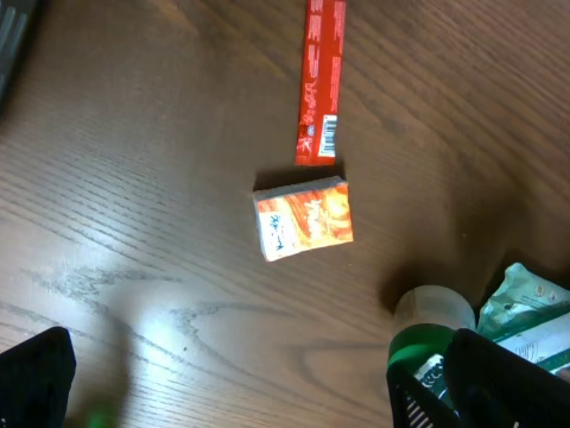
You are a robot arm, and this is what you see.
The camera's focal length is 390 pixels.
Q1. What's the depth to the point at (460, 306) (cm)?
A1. Around 36.0 centimeters.

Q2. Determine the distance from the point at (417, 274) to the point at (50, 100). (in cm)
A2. Around 34.3 centimeters.

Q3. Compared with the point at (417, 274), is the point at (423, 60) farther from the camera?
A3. No.

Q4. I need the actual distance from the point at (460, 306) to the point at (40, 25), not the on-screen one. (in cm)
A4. Around 40.2 centimeters.

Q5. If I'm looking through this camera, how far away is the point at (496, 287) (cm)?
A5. Around 40.6 centimeters.

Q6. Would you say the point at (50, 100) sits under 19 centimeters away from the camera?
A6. No.

